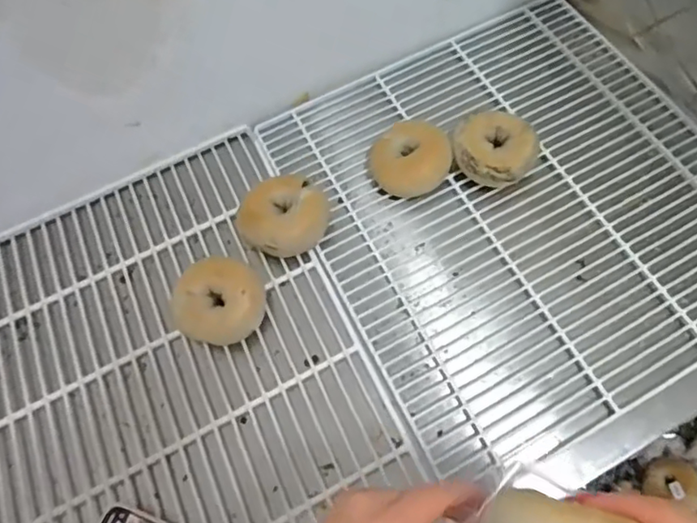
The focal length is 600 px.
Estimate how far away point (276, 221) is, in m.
0.751
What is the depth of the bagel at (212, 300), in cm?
72.3
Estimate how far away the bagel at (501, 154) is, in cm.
80.6
